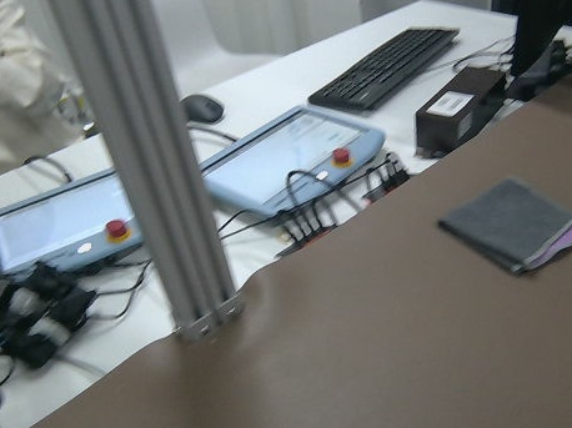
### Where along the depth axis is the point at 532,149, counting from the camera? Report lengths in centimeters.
88.3 centimeters

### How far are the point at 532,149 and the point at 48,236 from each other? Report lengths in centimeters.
76.8 centimeters

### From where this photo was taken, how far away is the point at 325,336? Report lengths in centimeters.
58.2 centimeters

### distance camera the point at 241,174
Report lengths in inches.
39.4 inches

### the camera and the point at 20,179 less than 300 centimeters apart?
yes

